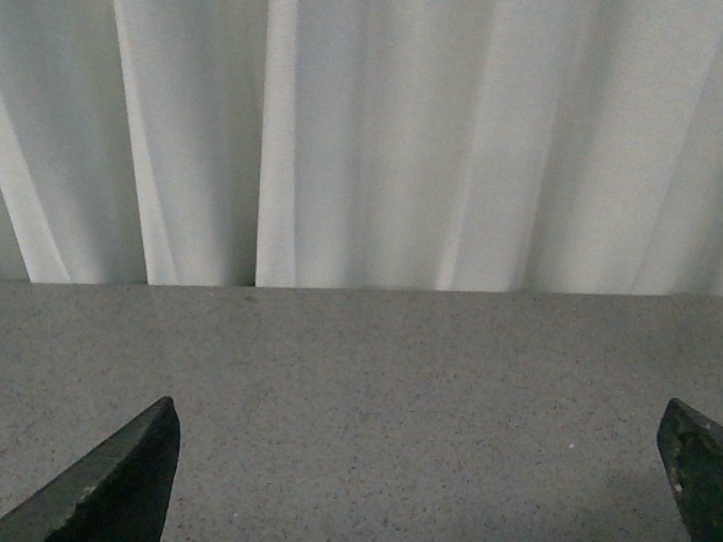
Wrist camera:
How far is point (357, 131) from point (32, 316)?
A) 14.0 cm
B) 38.5 cm
C) 8.4 cm
D) 23.2 cm
B)
how far apart point (183, 29) and point (305, 196)
A) 18.7 cm
B) 12.2 cm
C) 28.7 cm
A)
how far is point (645, 147) from point (266, 235) in real life
A) 39.1 cm
B) 19.3 cm
A)
